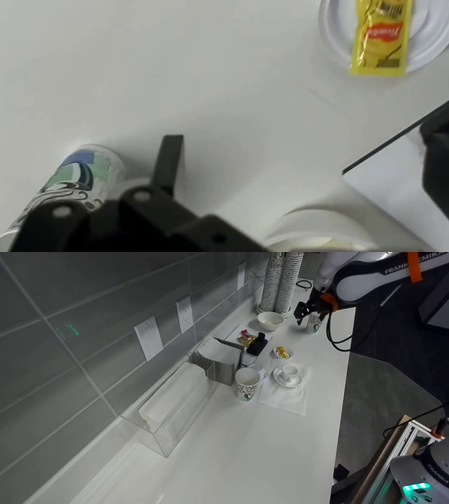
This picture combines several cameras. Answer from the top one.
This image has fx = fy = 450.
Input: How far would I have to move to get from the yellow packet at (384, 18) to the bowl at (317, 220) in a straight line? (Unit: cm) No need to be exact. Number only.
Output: 19
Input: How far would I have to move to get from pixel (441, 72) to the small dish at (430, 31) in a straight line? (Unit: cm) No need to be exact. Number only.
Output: 4
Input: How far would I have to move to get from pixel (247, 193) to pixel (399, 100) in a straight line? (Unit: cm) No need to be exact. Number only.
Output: 17
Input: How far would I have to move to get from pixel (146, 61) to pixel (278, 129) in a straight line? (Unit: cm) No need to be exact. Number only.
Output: 13
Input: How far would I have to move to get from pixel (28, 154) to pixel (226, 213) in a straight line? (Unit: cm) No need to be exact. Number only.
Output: 21
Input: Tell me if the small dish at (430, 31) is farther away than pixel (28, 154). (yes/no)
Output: no
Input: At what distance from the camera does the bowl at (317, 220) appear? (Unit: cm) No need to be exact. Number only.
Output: 41
